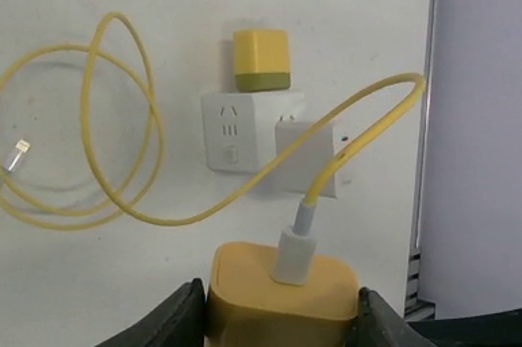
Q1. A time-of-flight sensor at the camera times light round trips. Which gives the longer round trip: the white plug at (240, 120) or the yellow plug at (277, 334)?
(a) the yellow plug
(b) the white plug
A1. b

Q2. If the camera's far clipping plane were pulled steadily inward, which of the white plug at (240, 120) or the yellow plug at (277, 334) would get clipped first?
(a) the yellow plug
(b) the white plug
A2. b

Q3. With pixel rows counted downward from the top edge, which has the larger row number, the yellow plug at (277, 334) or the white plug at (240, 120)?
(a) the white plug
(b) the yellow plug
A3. b

